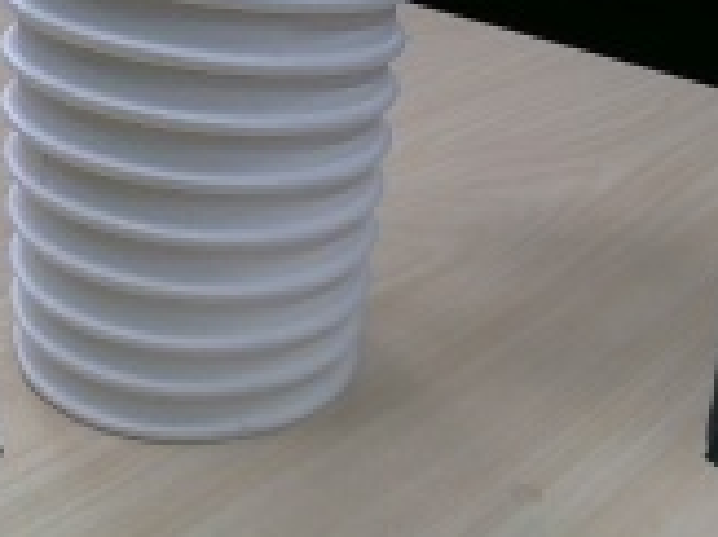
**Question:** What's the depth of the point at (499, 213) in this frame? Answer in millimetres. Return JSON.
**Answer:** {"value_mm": 350}

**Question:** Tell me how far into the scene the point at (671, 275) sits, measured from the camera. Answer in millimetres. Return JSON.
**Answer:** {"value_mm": 324}

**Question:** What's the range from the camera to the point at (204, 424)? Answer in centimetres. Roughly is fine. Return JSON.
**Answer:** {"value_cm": 21}

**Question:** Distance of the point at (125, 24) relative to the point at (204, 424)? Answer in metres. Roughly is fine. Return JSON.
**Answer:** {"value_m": 0.09}

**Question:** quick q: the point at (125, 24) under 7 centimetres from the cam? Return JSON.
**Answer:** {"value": false}

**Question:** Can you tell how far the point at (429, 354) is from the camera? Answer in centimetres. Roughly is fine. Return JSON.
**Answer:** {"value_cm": 26}

